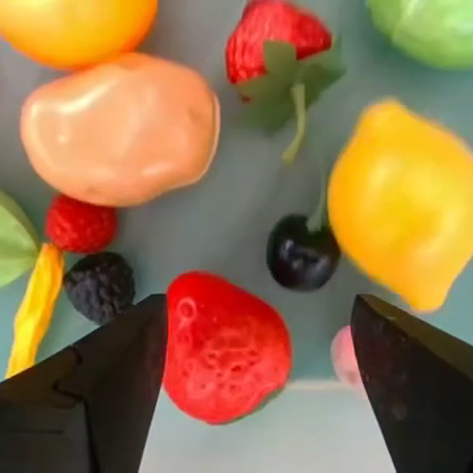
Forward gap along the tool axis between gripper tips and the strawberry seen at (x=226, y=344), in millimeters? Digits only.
6
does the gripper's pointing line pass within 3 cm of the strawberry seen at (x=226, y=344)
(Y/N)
Y
